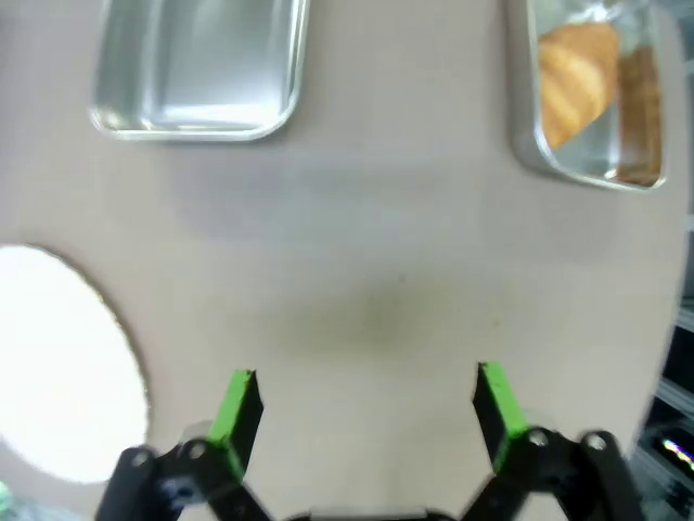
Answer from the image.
Along the viewing direction, how far away is pixel (67, 173)?
about 23.4 cm
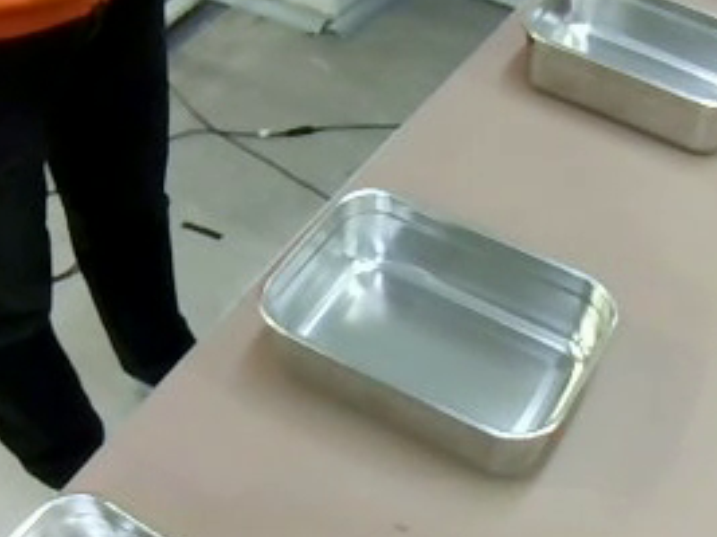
Along the viewing direction, how far away is pixel (363, 79)?
about 217.6 cm
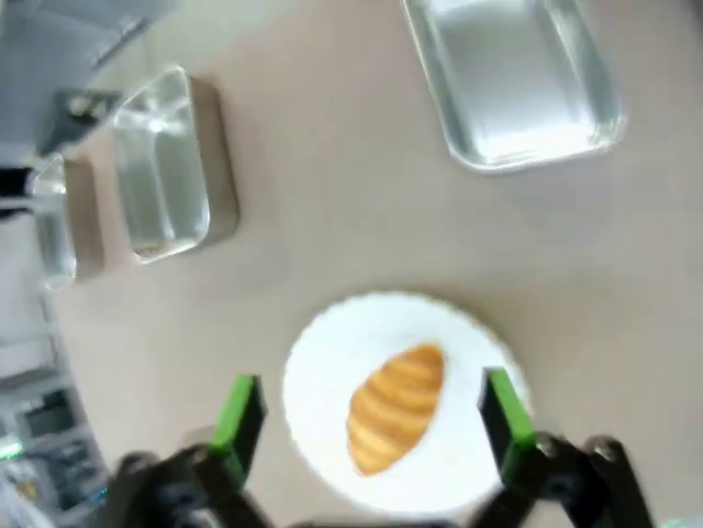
Along the viewing direction, how far away is pixel (149, 350)?
about 46.4 cm
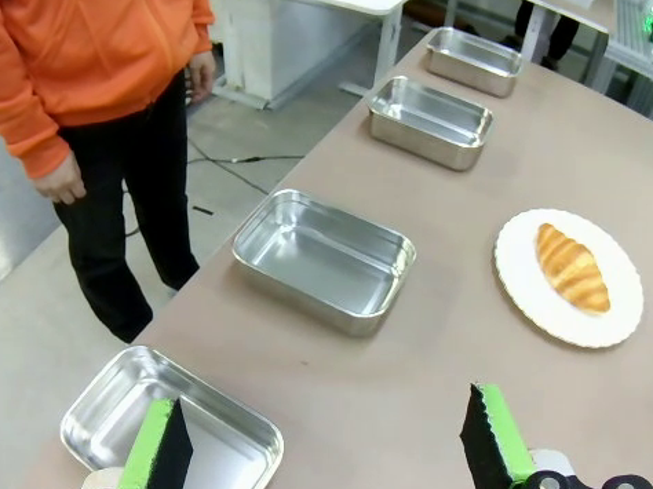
Along the viewing direction, how far away is pixel (575, 339)?
about 53.5 cm
